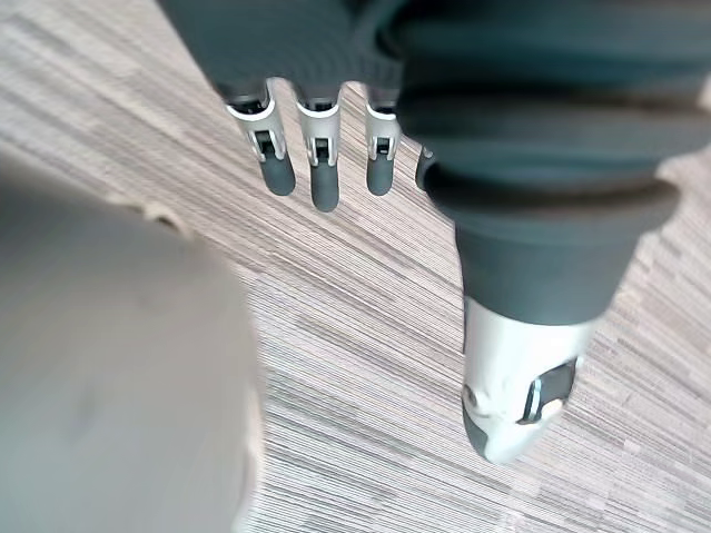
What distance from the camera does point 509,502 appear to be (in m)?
0.665

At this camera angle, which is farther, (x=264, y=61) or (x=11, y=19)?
(x=11, y=19)

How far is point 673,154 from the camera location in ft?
0.182

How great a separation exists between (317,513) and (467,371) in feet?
1.946

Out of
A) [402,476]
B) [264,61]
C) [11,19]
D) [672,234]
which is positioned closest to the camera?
[264,61]

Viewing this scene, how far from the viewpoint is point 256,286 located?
1.712 ft

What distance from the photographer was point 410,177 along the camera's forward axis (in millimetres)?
629

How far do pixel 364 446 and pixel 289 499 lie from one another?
0.458 feet

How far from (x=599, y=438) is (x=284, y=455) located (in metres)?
0.733

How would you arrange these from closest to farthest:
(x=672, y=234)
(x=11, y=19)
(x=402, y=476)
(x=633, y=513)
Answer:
1. (x=11, y=19)
2. (x=402, y=476)
3. (x=633, y=513)
4. (x=672, y=234)

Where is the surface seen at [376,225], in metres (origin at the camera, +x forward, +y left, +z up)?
(0.600, -0.038, 0.073)

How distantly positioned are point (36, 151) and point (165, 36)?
9.21 inches

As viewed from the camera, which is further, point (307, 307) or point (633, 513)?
point (633, 513)

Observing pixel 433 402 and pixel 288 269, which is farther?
pixel 433 402

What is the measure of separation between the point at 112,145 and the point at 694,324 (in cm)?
141.3

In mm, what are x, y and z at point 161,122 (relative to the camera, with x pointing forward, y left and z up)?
(489, 272, 201)

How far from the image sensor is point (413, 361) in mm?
611

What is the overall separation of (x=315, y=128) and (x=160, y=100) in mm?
455

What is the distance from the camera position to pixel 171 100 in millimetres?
495

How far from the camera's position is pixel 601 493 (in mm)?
756

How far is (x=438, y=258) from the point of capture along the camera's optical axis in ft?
2.103

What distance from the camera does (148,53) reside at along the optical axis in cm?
49.0

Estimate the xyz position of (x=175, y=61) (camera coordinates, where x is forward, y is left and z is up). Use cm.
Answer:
(50.0, 25.8, 29.3)
